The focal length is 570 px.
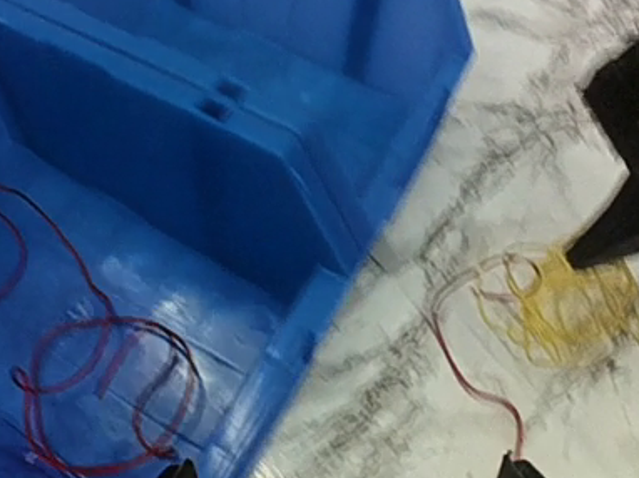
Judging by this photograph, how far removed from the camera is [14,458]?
0.603 ft

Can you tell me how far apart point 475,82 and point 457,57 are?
7.7cm

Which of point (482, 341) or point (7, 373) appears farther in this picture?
point (482, 341)

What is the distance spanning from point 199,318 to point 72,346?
6.5 centimetres

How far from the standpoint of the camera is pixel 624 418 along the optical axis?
0.262 m

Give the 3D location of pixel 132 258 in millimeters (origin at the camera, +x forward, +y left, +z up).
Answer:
(278, 95, -11)

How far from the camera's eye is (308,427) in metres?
0.251

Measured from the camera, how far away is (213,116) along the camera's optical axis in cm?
18.9

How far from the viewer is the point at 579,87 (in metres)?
0.378

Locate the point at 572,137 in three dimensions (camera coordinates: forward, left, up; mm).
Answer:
(352, -172, 67)

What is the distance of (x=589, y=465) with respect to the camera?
249 millimetres

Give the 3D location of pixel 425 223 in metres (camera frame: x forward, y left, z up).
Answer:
(0.309, -0.059, 0.009)

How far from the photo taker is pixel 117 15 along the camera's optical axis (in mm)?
341

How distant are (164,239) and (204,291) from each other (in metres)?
0.036

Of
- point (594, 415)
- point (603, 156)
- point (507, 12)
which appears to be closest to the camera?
point (594, 415)

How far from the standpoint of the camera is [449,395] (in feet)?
0.864

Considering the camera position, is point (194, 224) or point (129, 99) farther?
point (194, 224)

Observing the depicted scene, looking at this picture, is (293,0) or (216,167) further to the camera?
(293,0)

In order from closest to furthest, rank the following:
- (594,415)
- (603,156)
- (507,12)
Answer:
(594,415), (603,156), (507,12)

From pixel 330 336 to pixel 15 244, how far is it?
0.173 meters

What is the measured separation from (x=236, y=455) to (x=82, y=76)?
15.7 cm

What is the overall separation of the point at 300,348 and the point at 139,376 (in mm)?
88

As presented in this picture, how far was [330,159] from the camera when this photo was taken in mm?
204
